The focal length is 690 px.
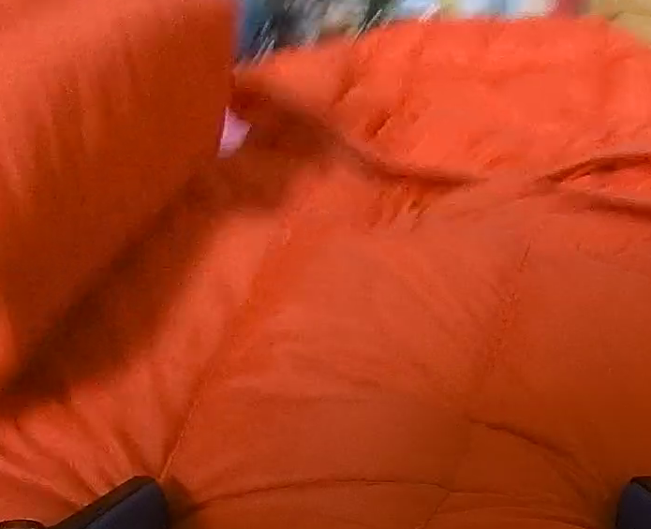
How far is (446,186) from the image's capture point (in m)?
0.275

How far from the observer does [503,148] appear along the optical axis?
0.974 ft

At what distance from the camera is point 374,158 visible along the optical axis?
28.9cm

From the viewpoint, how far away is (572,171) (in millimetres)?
260

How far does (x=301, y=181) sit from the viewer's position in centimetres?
27.0

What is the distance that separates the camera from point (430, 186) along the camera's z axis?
276mm

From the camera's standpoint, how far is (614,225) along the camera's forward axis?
0.761ft

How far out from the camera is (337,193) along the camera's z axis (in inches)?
10.38

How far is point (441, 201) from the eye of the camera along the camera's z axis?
261 millimetres
